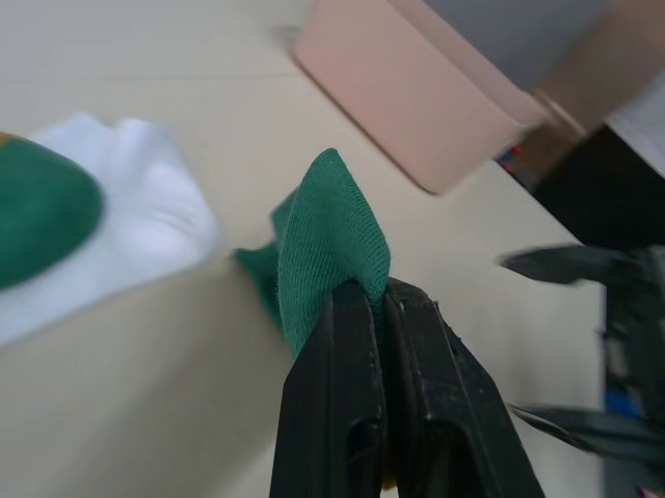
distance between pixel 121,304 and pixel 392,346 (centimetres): 13.2
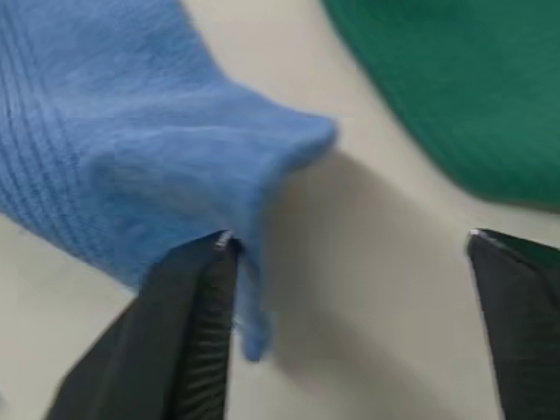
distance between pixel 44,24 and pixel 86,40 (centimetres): 1.6
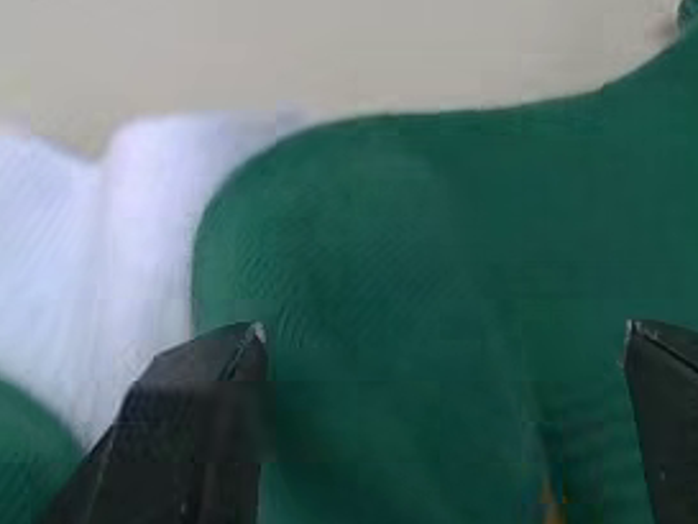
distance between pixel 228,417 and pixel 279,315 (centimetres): 2.2
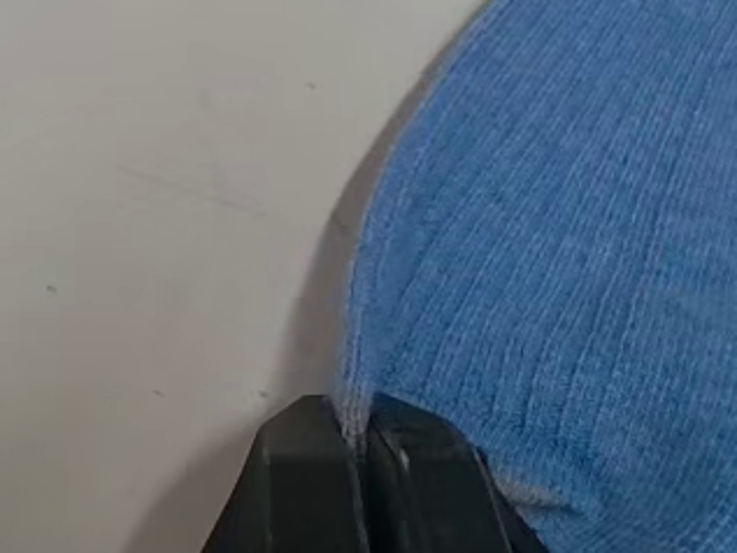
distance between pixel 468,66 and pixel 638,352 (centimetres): 4.2
